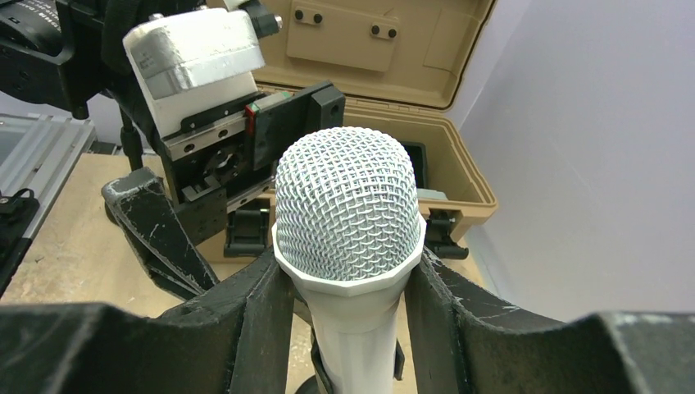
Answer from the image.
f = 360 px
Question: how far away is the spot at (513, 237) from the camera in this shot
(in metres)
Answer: Approximately 0.626 metres.

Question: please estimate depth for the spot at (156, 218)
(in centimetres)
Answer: Roughly 17.1 centimetres.

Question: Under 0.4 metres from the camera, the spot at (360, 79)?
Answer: No.

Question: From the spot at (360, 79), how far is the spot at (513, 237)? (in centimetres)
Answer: About 38.7 centimetres, straight-line.

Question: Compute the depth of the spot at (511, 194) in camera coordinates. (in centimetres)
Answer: About 63.8 centimetres.

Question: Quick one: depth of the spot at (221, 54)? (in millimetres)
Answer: I'd estimate 142 millimetres.

